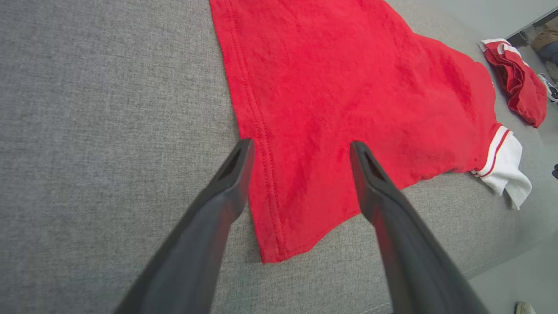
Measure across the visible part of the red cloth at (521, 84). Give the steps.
Real size ≈ 18.5 cm
Edge pixels: (500, 39), (540, 124)
Size in the image = sqrt((540 - 500)^2 + (124 - 39)^2) = 94 px
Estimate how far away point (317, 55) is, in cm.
20.8
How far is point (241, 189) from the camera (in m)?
0.084
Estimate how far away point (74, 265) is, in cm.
11.2
